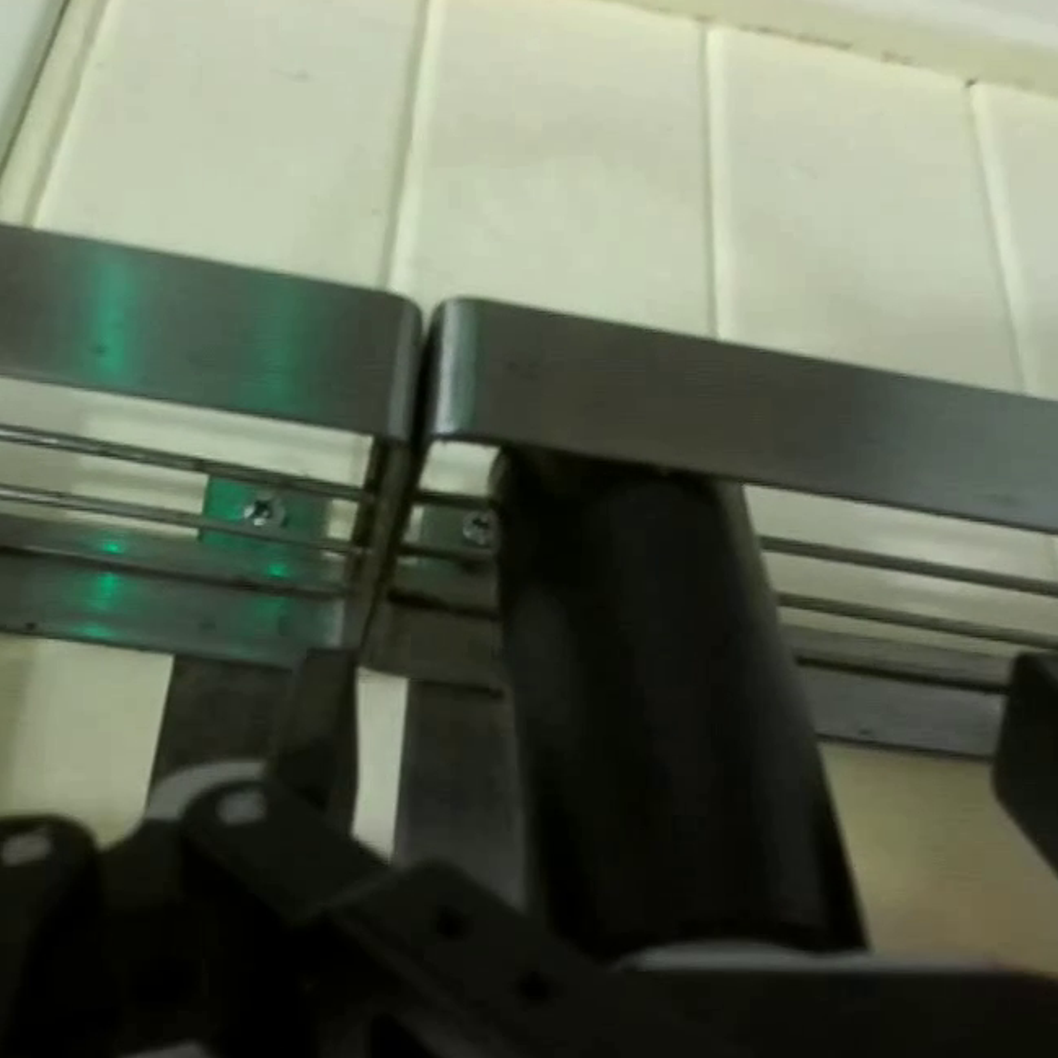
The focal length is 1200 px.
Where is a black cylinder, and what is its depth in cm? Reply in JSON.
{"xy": [687, 841], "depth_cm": 13.3}
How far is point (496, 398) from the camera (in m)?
0.165
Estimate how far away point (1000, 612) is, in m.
0.268
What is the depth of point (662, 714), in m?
0.143
